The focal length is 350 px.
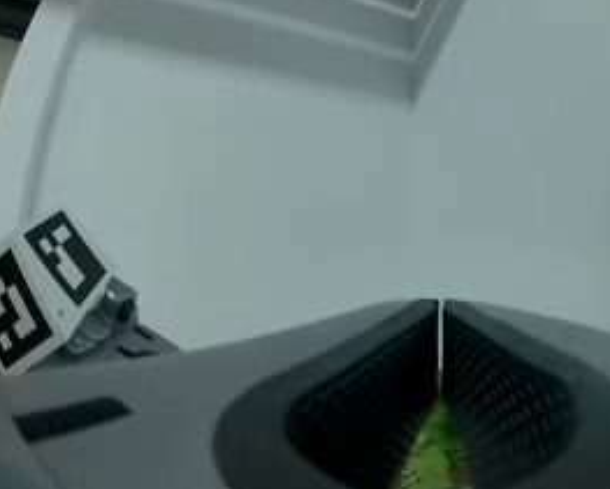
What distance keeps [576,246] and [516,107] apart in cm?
28.9

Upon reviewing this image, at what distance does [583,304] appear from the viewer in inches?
16.96

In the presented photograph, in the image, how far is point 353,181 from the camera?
91.7 cm

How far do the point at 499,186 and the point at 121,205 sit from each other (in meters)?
0.795

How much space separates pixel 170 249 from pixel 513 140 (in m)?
0.757

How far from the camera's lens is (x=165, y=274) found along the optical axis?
2.721ft

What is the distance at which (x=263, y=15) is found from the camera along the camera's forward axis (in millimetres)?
830

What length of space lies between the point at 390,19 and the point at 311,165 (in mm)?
537

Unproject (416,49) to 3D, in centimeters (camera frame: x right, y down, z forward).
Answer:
(30.5, -57.2, 89.4)

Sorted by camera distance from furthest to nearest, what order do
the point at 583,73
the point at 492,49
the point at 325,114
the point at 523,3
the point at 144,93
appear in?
1. the point at 325,114
2. the point at 144,93
3. the point at 492,49
4. the point at 523,3
5. the point at 583,73

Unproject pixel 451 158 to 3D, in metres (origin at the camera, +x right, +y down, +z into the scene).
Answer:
(0.329, -0.189, 0.744)

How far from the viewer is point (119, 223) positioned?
798 millimetres

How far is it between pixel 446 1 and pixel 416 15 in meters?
0.172

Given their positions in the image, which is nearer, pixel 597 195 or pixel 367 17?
pixel 597 195

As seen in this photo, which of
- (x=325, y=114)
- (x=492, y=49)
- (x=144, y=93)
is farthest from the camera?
(x=325, y=114)

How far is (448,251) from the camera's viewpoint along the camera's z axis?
0.771m

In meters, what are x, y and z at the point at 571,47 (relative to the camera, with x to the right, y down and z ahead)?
(0.422, -0.307, 0.391)

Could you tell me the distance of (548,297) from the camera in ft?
1.631

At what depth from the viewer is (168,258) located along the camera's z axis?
828mm

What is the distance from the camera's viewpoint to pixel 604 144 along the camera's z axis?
1.201 ft

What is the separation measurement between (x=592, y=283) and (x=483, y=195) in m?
0.292

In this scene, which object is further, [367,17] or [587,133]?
[367,17]

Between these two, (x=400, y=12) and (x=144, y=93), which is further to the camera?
(x=400, y=12)
